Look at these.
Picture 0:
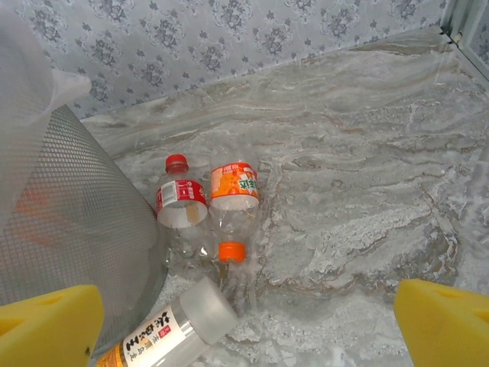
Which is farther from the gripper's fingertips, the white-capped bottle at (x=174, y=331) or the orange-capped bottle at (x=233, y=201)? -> The orange-capped bottle
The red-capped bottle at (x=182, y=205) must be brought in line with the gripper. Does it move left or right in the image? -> Right
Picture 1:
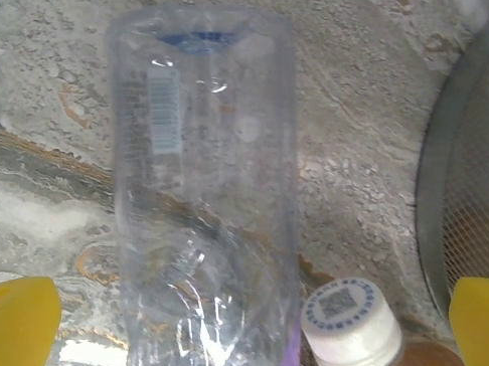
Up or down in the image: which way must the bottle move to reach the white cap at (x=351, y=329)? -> Down
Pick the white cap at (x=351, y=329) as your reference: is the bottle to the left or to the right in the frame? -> Left
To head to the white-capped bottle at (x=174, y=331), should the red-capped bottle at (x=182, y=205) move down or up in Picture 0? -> Down
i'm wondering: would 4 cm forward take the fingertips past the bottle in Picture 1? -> No
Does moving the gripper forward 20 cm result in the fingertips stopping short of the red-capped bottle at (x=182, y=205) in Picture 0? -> Yes
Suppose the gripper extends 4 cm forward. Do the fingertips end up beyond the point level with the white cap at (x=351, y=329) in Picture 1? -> Yes
